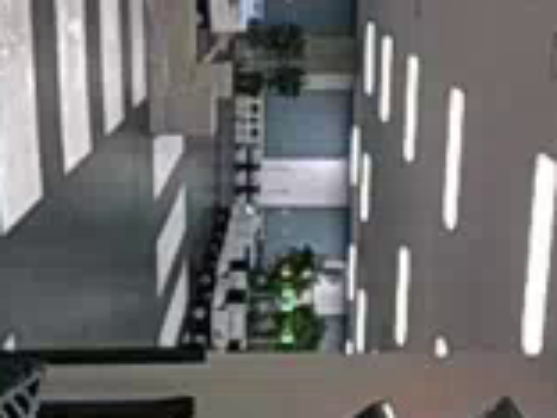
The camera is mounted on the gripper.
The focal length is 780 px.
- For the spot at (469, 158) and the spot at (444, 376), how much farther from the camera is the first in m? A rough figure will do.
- around 3.0 m
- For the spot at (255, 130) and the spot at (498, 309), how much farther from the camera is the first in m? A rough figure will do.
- around 7.9 m
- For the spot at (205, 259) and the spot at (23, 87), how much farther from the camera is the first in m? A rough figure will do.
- around 7.1 m
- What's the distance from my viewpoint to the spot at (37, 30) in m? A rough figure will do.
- around 3.7 m
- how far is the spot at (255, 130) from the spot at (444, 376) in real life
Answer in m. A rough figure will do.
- around 10.3 m
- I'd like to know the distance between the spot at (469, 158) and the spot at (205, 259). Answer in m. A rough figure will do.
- around 5.2 m
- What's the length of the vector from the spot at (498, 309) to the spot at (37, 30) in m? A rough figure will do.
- around 3.5 m
